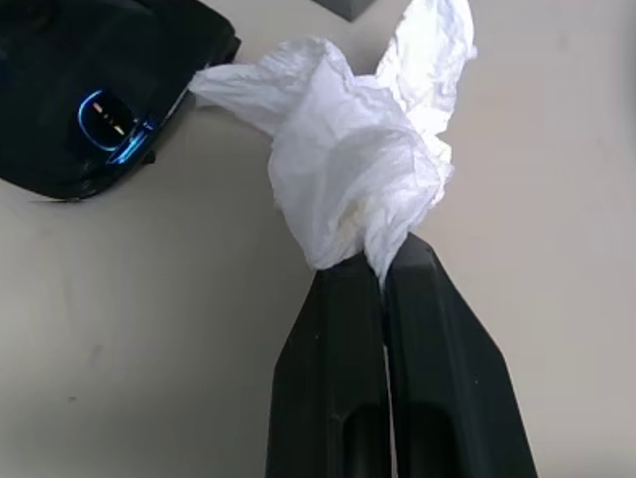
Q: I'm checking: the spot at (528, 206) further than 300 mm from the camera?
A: Nope
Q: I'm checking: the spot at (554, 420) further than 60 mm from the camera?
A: Yep
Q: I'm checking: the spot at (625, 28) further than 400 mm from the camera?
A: Nope
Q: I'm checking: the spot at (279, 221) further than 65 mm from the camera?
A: Yep
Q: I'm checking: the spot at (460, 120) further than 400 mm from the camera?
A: Nope
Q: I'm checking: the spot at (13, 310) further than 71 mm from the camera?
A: Yep
